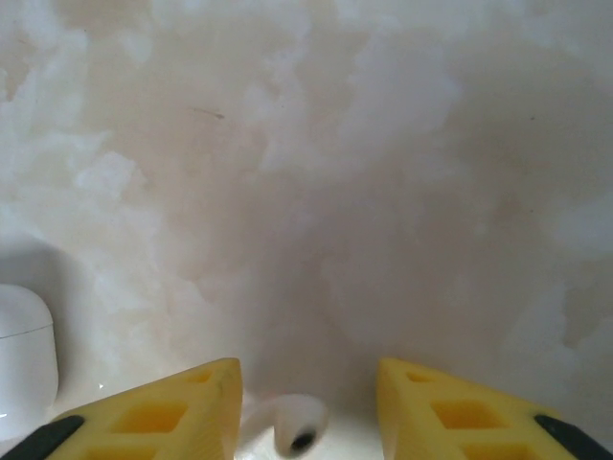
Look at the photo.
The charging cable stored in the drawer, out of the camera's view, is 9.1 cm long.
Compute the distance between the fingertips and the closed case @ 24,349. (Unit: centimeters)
7.9
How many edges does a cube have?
Twelve edges
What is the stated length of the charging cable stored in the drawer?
9.1 cm
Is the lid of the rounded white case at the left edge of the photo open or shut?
The lid of the white case appears to be shut.
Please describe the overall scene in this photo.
The photo shows a glossy, marbled surface in beige and pale grey tones, seen from above. Two yellow gripper fingers extend into view from the bottom edge, with a small white object that has a dark opening between them. Part of a rounded white case is visible at the left edge.
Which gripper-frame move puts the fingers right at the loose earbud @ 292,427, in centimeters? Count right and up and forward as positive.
[-0.4, -1.7, -0.2]
